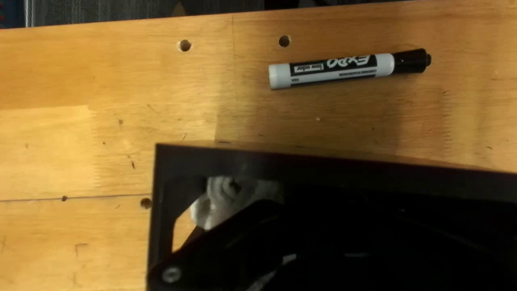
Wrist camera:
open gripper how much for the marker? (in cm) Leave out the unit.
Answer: 1.6
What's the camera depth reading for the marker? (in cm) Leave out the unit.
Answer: 21.5
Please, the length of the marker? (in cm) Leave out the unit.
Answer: 11.8
